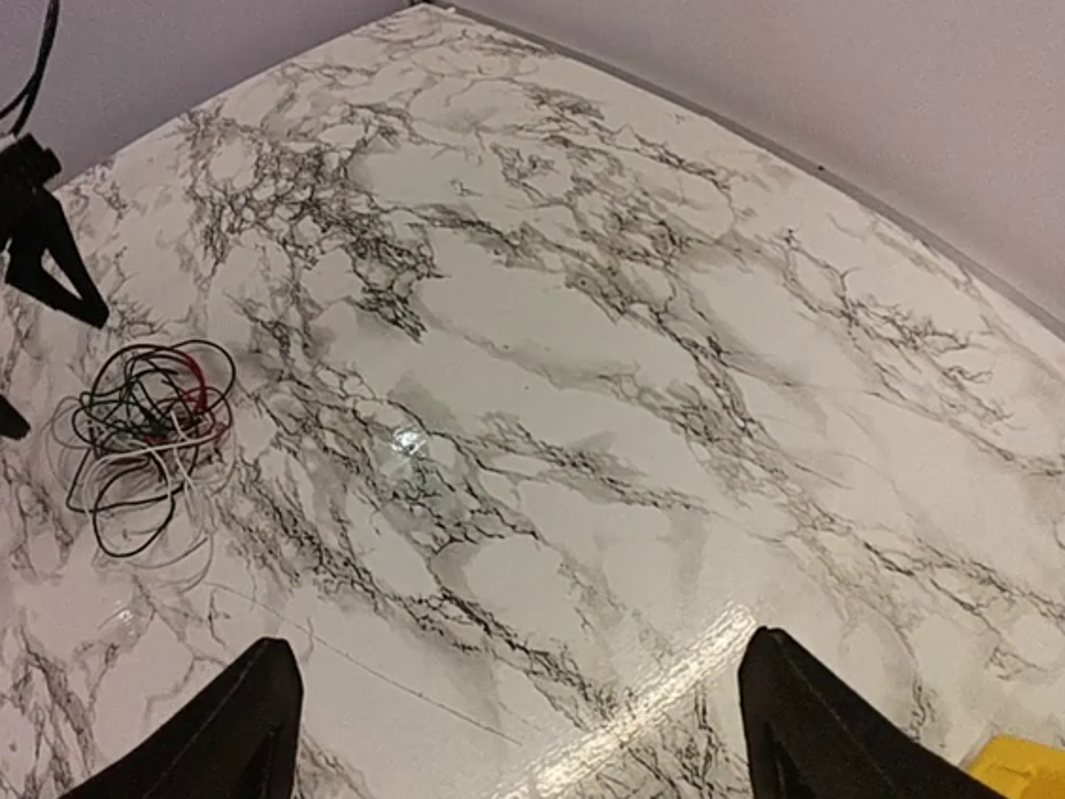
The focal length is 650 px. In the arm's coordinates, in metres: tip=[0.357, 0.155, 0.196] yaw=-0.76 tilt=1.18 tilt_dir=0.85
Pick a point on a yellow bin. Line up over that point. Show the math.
Yellow bin: at (1016, 758)
Spot straight below the gripper: (567, 765)
Gap right in the picture ≈ 0.177 m
Gap up in the picture ≈ -0.036 m
Picture right, in the arm's axes = (cos(yaw), sin(yaw)) = (cos(-0.76), sin(-0.76)) = (0.725, -0.689)
Picture up, in the arm's axes = (-sin(yaw), cos(yaw)) = (0.689, 0.725)
Move = gap right × picture right + gap up × picture up = 0.177 × (0.725, -0.689) + (-0.036) × (0.689, 0.725) = (0.104, -0.148) m
New position = tip + move = (0.357, 0.155) + (0.104, -0.148) = (0.461, 0.007) m
Distance to move = √(0.104² + (-0.148)²) = 0.181 m
Already lined up (within 0.02 m)? 0.181 ≥ 0.02, so no
